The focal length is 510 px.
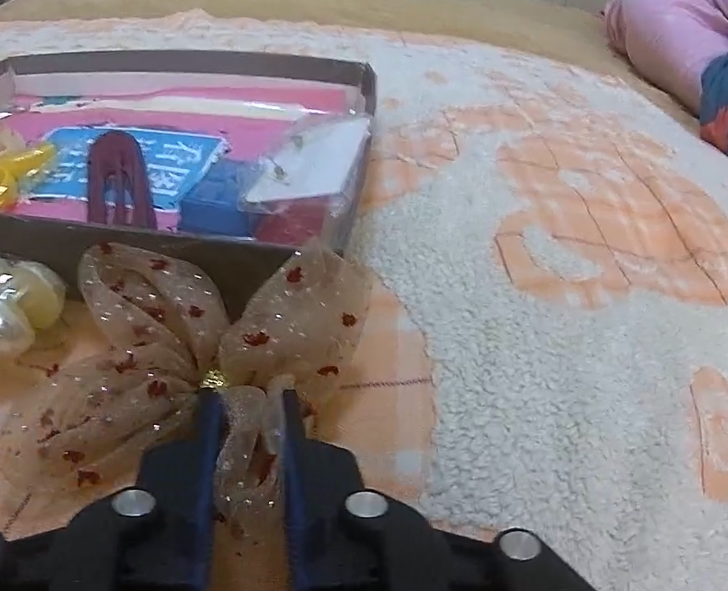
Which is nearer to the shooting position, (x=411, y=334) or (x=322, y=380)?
(x=322, y=380)

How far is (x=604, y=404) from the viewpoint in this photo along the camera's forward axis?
0.16 metres

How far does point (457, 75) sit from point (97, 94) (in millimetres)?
320

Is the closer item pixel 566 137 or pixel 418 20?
pixel 566 137

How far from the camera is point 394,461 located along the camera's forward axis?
0.14 m

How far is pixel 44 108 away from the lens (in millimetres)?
309

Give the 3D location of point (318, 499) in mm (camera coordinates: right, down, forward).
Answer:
(-7, 35, 82)

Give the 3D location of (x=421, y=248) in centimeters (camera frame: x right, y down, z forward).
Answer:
(2.6, -2.0, 22.2)

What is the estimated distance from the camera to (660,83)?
0.67 metres

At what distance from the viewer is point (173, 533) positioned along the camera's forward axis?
6.9 centimetres

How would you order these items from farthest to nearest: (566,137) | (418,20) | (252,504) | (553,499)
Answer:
(418,20)
(566,137)
(553,499)
(252,504)

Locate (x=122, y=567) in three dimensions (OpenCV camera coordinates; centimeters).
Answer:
(-3.2, 4.0, 5.9)

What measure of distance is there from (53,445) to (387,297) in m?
0.13

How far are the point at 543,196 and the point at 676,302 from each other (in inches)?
3.91

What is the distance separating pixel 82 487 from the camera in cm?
11.2

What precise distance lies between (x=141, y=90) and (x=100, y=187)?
0.522ft

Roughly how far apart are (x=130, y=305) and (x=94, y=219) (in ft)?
0.33

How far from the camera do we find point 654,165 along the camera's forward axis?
13.98 inches

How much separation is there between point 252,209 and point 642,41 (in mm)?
816

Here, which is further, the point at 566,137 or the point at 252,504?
the point at 566,137

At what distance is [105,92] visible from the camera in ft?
1.09

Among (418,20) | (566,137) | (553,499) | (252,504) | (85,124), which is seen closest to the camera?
(252,504)

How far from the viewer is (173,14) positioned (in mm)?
554
